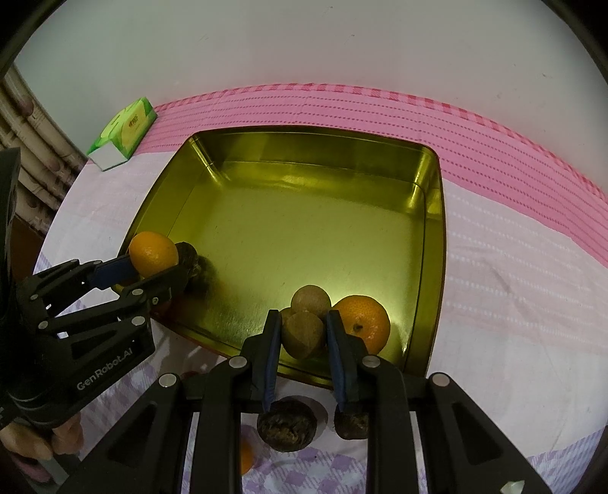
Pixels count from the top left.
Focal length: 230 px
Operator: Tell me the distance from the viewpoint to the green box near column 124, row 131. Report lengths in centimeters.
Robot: Roughly 27.5 cm
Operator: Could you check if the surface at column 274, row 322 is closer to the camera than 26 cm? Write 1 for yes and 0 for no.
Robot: 1
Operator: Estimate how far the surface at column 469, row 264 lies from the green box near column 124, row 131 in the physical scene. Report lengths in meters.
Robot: Roughly 0.516 m
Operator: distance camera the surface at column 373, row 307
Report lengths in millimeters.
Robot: Roughly 128 mm
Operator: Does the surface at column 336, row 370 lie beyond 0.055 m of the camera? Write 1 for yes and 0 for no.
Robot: 1
